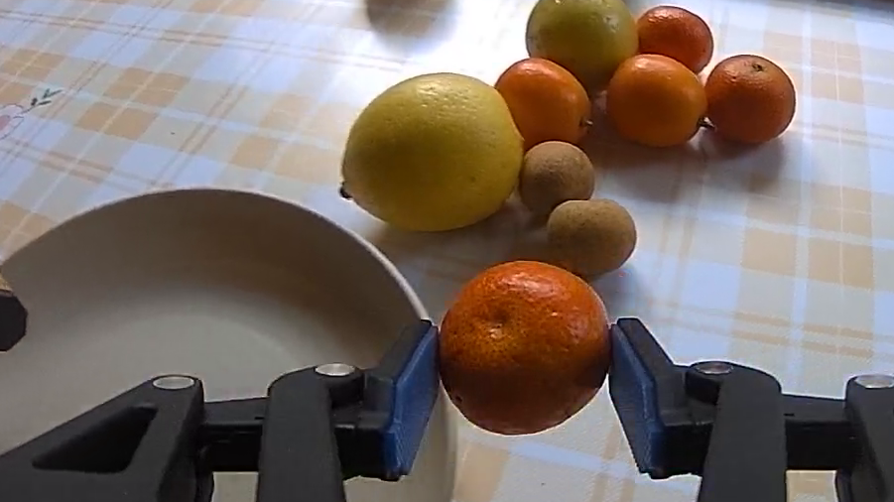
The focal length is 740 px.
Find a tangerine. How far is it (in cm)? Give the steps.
Location: (526, 342)
Edges: (524, 261), (524, 433)
Size in the image = 433 - 261 = 172 px
True size ≈ 3.3 cm
Depth = focal length · true size / size in the image = 740 · 3.3 / 172 = 14.2 cm
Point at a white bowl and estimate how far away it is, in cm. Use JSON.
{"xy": [228, 289], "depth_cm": 24.5}
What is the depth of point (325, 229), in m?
0.235
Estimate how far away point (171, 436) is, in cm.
7.4
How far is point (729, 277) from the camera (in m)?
0.246
